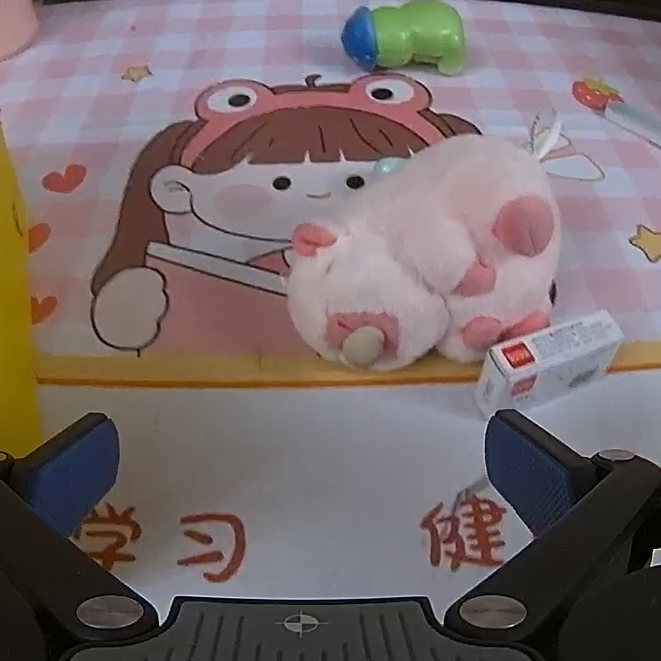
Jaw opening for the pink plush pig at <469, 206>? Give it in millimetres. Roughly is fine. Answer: 97 mm
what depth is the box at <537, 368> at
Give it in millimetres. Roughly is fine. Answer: 221 mm
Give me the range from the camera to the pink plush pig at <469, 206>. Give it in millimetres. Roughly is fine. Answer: 217 mm
